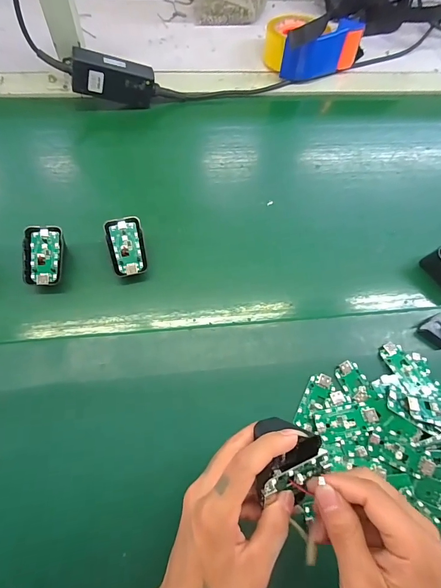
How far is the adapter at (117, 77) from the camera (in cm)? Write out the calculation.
Edges: (71, 68), (154, 90)
True span ≈ 12.8 cm
Span in pixels = √((154 - 71)² + (90 - 68)²) = 86 px
Focal length ≈ 330 px
Distance = focal length · true span / span in pixels = 330 · 12.8 / 86 = 49.1 cm
